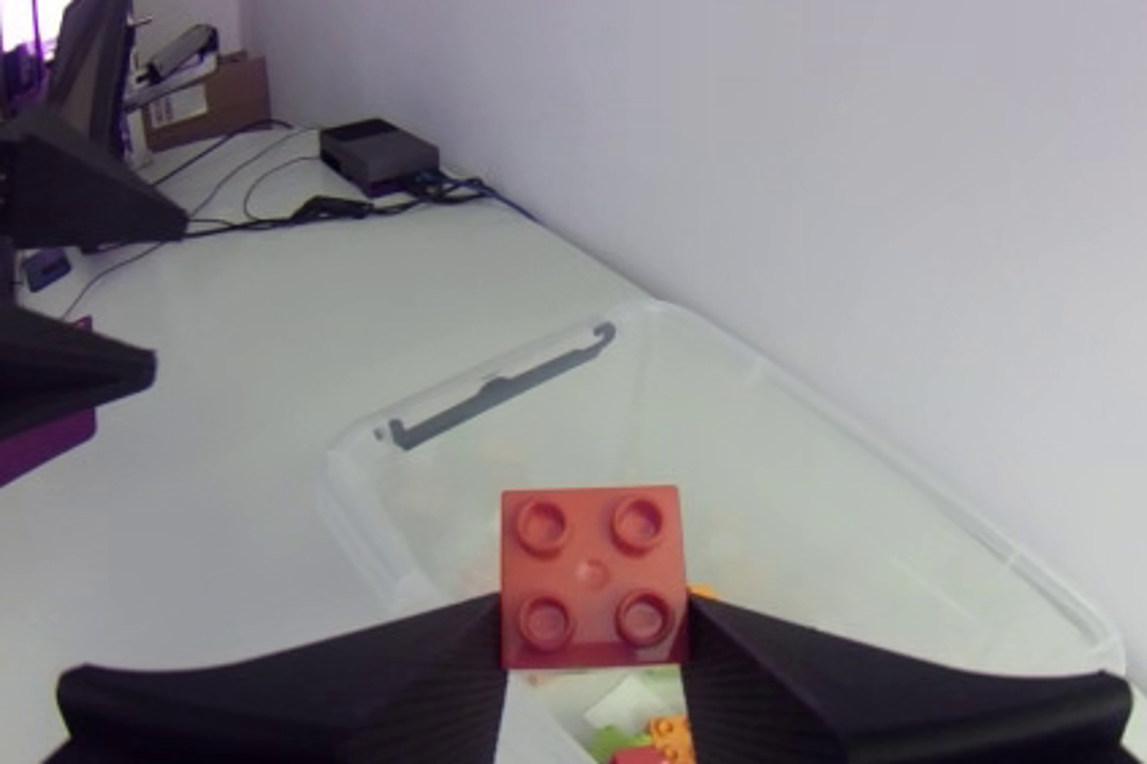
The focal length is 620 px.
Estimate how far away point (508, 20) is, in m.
0.632
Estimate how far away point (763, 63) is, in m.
0.434
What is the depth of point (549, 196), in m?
0.725
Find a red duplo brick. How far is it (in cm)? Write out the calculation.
Location: (595, 594)
Endpoints: (502, 581), (684, 574)
Span in the image = sqrt((684 - 502)^2 + (581 - 574)^2) = 182 px
Actual span: about 3.0 cm
Distance = focal length * actual span / span in the image = 620 * 3.0 / 182 = 10.2 cm
